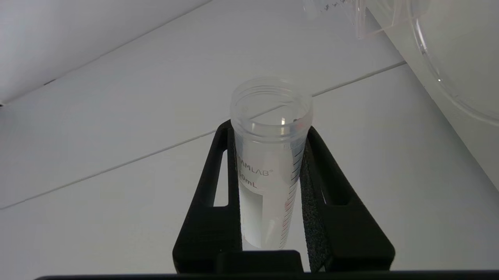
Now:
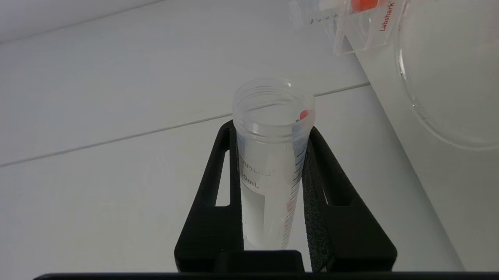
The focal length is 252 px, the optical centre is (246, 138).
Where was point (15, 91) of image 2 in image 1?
[72, 119]
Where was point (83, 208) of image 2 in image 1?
[135, 217]
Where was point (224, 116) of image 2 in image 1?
[254, 117]
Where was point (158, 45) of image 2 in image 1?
[185, 58]
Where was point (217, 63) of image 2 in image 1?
[242, 66]
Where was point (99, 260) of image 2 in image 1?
[154, 264]
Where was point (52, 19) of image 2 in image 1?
[94, 50]
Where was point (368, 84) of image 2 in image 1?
[404, 62]
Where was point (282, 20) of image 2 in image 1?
[302, 11]
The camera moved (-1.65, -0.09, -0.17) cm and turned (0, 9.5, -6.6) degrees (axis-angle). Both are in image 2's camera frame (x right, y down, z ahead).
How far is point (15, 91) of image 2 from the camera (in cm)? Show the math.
Match in image 1: (72, 119)
Lens distortion: small
With the camera's turn undone = (72, 119) rotated by (0, -9.5, 6.6) degrees = (6, 91)
Shift in x = 6 - 15 = -9 px, too small to triangulate
Depth by eye ≈ 55.1 cm
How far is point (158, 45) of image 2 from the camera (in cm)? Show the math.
Match in image 1: (185, 58)
Lens distortion: small
With the camera's turn undone = (185, 58) rotated by (0, -9.5, 6.6) degrees = (149, 44)
Shift in x = 149 - 158 = -9 px, too small to triangulate
Depth by eye ≈ 53.6 cm
